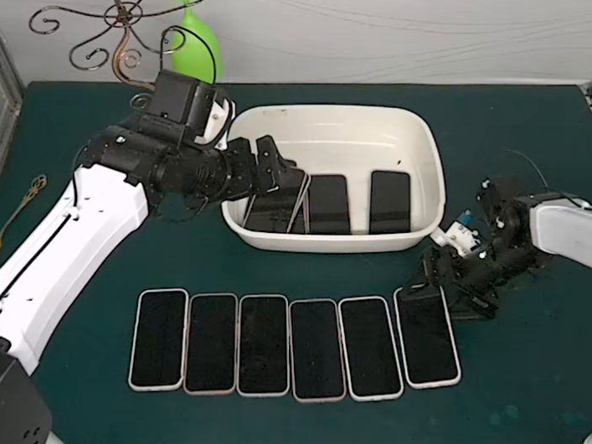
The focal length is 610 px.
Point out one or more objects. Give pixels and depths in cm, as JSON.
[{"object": "cream case phone", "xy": [367, 333], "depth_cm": 90.4}, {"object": "rose case phone", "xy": [213, 322], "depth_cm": 92.0}, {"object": "mint green case phone", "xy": [262, 347], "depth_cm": 89.0}, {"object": "black metal cup stand", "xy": [86, 55], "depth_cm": 82.7}]
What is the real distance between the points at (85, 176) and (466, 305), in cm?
56.9
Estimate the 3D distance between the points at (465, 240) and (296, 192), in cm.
28.0
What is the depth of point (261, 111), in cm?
111.0
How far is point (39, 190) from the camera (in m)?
1.075
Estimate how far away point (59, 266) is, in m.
0.485
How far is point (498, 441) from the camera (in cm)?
83.3
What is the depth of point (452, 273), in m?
0.835
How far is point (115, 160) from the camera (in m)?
0.564
